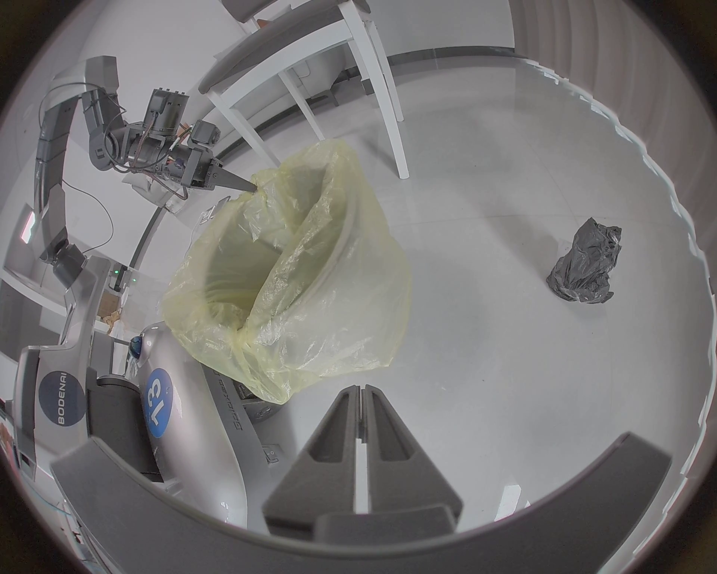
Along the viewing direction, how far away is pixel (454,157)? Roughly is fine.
about 441mm
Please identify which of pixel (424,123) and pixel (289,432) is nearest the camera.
pixel (289,432)
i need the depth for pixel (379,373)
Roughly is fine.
about 328mm
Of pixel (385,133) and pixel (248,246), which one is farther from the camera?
pixel (385,133)
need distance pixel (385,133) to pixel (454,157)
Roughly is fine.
about 310mm
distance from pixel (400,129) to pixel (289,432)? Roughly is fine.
about 962mm
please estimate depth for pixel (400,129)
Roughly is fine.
about 578mm
